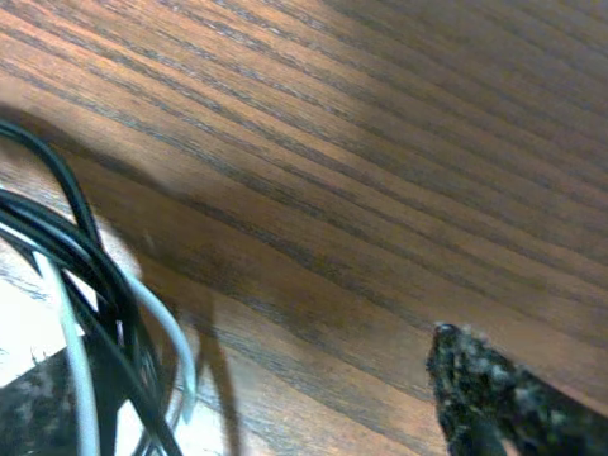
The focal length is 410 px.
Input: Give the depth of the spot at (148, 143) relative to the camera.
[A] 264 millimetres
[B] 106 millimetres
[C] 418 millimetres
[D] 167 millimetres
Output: [B]
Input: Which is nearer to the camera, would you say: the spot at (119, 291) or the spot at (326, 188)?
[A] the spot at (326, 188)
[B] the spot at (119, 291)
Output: [B]
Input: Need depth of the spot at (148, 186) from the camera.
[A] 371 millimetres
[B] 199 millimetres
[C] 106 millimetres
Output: [C]
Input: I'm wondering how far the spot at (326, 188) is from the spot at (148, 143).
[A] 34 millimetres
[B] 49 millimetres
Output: [B]
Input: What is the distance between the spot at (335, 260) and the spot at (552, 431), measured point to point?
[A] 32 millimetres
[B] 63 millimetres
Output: [B]
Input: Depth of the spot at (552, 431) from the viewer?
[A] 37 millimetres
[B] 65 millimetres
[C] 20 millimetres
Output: [B]
